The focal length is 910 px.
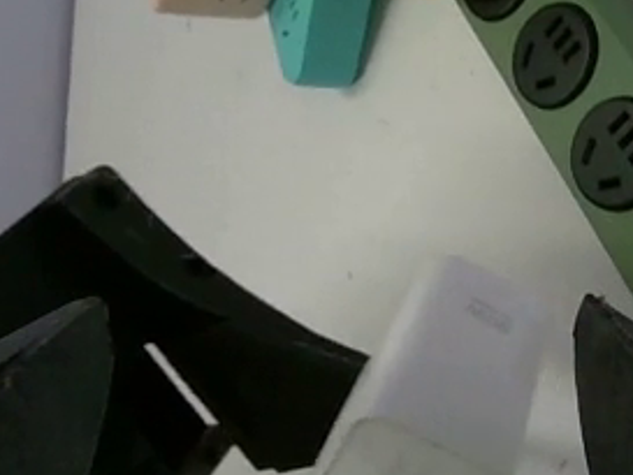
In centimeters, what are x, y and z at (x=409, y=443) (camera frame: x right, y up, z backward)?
(1.7, -3.6, -16.1)

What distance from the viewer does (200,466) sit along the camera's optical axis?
0.272 m

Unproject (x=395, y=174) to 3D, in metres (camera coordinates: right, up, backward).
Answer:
(0.037, 0.029, -0.422)

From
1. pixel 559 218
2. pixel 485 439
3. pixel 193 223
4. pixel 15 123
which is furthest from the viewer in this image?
pixel 15 123

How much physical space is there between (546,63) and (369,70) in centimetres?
14.4

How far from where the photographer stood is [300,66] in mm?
430

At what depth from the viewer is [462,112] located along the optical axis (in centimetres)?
38.5

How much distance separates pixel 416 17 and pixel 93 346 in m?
0.304

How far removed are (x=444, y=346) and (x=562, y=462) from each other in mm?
183

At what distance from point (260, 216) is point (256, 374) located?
28.0 cm

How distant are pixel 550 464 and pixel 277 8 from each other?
0.826ft

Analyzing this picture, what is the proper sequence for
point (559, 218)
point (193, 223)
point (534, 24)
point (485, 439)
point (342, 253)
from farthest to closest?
1. point (193, 223)
2. point (342, 253)
3. point (559, 218)
4. point (534, 24)
5. point (485, 439)

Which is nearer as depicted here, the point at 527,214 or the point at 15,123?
the point at 527,214

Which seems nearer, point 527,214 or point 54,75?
point 527,214

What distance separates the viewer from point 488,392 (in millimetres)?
174

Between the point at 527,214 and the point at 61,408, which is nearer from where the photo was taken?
the point at 61,408

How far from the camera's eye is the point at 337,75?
17.19 inches

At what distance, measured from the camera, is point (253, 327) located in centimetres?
23.9

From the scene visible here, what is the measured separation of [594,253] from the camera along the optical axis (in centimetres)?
32.6

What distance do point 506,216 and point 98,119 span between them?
450 mm

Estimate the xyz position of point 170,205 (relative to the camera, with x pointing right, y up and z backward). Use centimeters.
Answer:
(-9.6, 2.2, -61.3)

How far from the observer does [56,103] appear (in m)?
0.793

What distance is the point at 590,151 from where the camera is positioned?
0.960 ft
